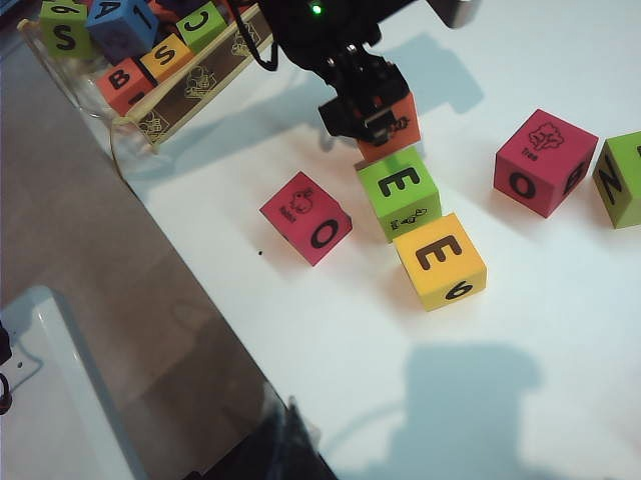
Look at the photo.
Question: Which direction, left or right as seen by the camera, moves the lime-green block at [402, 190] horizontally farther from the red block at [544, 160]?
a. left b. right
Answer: a.

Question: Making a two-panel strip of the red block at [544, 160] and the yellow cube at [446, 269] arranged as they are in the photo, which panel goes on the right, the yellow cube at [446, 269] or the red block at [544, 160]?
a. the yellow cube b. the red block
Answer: b.

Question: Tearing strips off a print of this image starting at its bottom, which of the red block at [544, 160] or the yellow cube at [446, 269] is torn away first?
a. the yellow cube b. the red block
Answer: a.

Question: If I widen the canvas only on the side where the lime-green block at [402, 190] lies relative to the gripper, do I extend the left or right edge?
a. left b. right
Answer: b.

